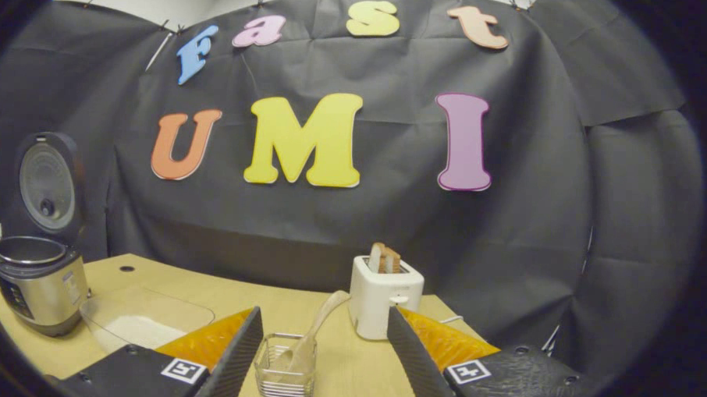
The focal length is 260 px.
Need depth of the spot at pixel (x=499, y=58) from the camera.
0.626 metres

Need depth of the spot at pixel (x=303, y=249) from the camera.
0.694 metres

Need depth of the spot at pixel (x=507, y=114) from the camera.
0.625 metres

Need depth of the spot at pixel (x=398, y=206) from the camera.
0.672 metres

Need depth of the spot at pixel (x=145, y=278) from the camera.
0.546 metres

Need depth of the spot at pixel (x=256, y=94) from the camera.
0.780 metres

